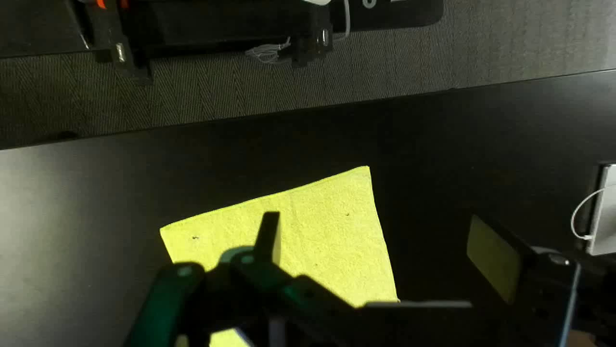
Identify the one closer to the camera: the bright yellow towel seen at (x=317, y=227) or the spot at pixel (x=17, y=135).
the bright yellow towel seen at (x=317, y=227)
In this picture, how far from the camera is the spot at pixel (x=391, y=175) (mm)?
651 mm
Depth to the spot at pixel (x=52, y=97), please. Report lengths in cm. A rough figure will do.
119 cm
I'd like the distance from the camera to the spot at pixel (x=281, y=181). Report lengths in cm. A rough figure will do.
60 cm
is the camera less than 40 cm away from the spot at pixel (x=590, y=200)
no
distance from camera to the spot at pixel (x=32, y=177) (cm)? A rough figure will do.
50 cm
